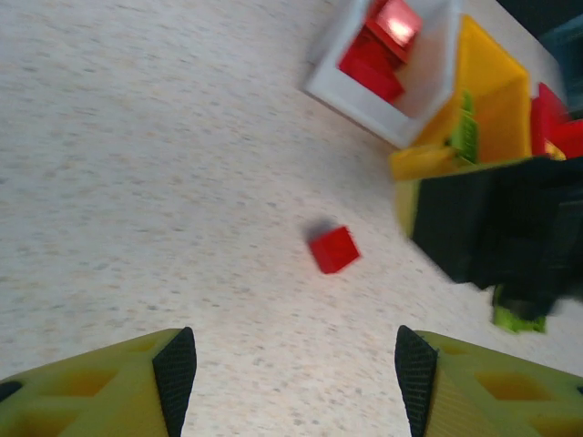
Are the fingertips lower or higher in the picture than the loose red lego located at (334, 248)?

lower

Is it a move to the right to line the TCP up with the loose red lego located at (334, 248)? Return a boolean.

true

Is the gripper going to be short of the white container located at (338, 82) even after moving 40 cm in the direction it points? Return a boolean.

false

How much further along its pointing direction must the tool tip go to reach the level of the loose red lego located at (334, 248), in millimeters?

186 mm

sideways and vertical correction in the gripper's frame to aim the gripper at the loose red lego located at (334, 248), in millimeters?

31 mm right / 84 mm down

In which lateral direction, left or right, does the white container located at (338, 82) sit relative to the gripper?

right

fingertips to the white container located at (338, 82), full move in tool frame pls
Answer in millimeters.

35 mm right / 38 mm up / 266 mm forward

